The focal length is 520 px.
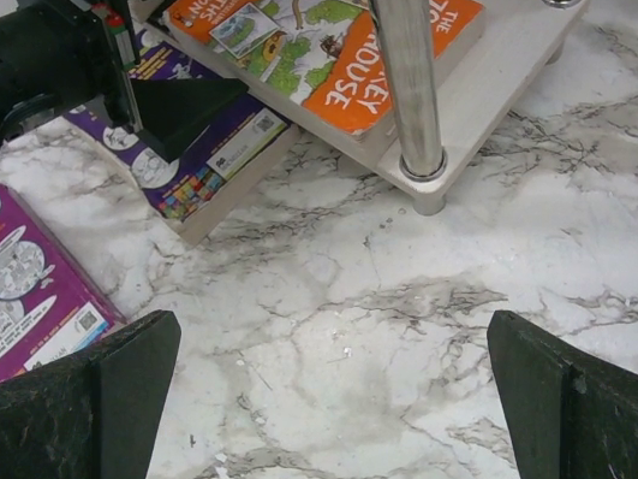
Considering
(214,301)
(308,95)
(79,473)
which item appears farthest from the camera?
(214,301)

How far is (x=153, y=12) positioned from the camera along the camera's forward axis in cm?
41.0

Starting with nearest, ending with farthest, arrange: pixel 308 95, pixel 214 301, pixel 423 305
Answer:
pixel 308 95 < pixel 423 305 < pixel 214 301

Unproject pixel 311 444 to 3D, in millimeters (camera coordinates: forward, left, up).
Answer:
(359, 5, -143)

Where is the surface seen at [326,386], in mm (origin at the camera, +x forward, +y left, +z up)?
(370, -5, -105)

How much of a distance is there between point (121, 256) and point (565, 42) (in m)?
0.408

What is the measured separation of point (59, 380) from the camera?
0.094m

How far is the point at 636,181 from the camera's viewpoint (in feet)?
1.184

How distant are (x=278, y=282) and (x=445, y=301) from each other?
12.9cm

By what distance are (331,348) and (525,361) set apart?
0.892 feet

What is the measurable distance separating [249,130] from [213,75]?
0.235ft

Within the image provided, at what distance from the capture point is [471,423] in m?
0.336

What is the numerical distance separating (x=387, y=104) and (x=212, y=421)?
25.6cm

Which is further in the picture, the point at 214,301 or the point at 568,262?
the point at 214,301

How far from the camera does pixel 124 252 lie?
1.490 feet

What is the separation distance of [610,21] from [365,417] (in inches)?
14.40

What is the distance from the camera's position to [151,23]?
0.421 m

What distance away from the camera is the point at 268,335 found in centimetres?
39.5

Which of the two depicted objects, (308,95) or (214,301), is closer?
(308,95)

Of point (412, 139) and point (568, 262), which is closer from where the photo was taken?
point (412, 139)

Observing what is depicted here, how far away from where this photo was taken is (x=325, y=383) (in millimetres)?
371

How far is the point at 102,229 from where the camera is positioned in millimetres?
468

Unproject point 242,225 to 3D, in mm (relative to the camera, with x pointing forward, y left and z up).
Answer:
(433, 62, 11)
